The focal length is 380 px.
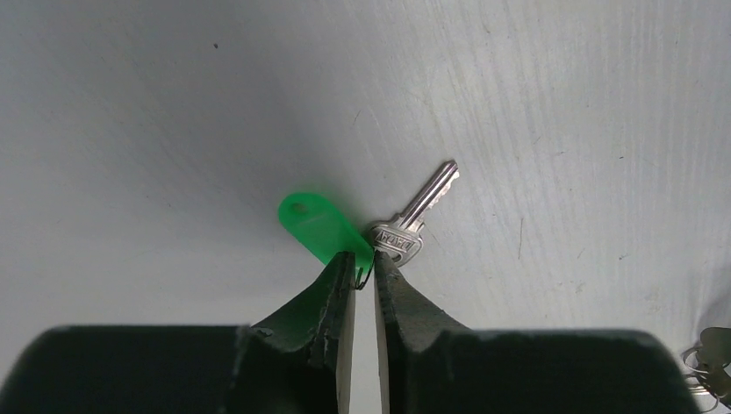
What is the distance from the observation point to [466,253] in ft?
0.524

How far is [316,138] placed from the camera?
4.81 inches

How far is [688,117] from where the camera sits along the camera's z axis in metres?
0.121

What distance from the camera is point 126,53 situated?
0.104m

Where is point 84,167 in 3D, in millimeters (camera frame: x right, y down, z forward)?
(-94, -13, 127)

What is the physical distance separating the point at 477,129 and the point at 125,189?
12.2 cm

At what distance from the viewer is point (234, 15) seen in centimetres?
9.8

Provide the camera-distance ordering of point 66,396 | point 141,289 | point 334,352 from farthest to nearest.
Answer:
point 141,289, point 334,352, point 66,396

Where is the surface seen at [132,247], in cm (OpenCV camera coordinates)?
(-9.3, 1.6, 15.2)

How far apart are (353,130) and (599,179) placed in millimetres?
91

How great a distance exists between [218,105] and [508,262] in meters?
0.129

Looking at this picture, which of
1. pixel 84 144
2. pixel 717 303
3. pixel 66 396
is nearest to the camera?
pixel 66 396

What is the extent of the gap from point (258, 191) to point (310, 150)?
0.085 feet

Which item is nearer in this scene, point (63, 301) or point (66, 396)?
point (66, 396)

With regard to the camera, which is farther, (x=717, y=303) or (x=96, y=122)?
(x=717, y=303)

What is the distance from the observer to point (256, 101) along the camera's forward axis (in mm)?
114

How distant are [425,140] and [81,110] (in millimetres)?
105

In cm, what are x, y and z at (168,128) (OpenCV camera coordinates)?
(-6.1, -2.4, 11.9)

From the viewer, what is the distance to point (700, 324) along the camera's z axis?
0.202 meters

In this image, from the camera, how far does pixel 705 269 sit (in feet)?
0.564

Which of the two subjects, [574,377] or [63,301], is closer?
[574,377]

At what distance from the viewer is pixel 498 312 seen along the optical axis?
18.8cm

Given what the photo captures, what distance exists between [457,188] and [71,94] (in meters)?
0.124
